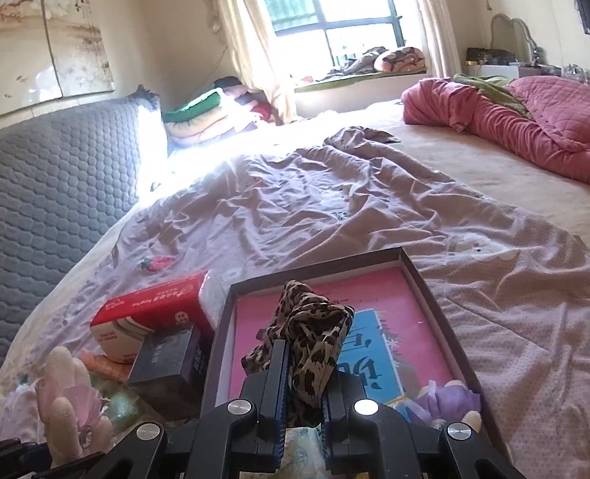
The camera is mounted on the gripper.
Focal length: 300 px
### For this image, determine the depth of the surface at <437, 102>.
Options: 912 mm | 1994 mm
912 mm

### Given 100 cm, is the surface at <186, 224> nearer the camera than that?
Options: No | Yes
Yes

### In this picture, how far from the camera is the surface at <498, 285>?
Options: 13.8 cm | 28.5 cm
28.5 cm

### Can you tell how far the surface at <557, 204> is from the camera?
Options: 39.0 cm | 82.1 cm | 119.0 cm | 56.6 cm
39.0 cm

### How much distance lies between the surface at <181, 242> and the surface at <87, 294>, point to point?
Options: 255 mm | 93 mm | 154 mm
255 mm

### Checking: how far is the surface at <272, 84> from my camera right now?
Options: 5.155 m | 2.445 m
2.445 m

